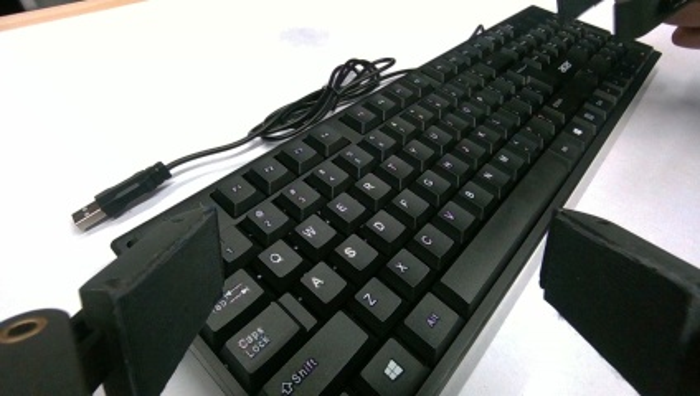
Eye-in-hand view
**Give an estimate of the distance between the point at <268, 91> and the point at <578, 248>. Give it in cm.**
23.1 cm

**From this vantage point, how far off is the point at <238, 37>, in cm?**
31.5 cm

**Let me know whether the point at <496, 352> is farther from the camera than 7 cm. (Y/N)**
Y

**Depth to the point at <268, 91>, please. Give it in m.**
0.258 m

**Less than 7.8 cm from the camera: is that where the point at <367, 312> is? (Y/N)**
N

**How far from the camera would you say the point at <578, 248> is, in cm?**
7.2 cm

